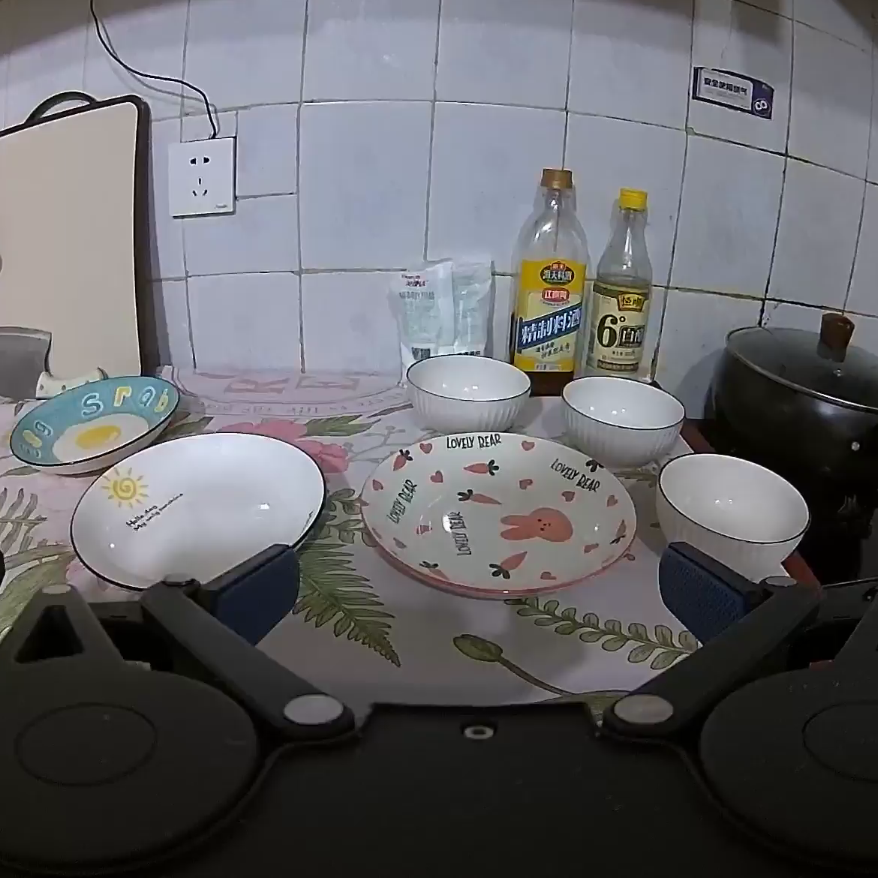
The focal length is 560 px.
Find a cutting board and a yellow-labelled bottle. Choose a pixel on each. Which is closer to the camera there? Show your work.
Cutting board: at (67, 178), depth ≈ 51.2 cm
Yellow-labelled bottle: at (551, 249), depth ≈ 59.0 cm
Depths: 51.2 < 59.0
Answer: cutting board
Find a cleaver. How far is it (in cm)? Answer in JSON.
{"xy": [13, 354], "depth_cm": 56.4}
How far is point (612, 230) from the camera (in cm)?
63.7
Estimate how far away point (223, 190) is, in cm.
57.2
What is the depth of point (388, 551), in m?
0.352
